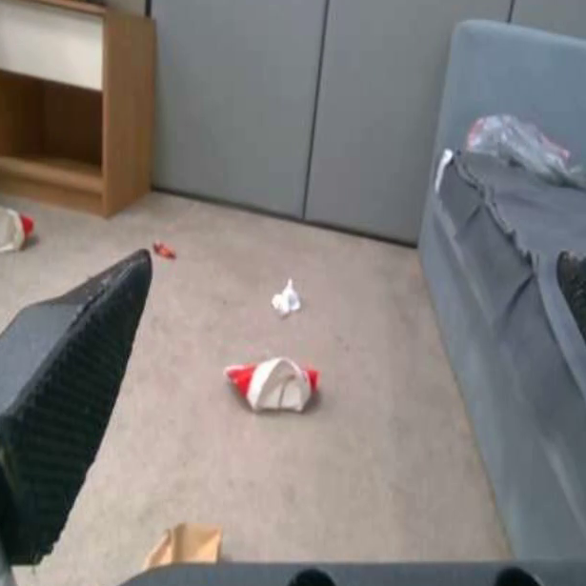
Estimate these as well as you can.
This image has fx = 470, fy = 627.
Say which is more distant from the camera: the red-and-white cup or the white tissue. the white tissue
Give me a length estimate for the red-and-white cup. approximately 141mm
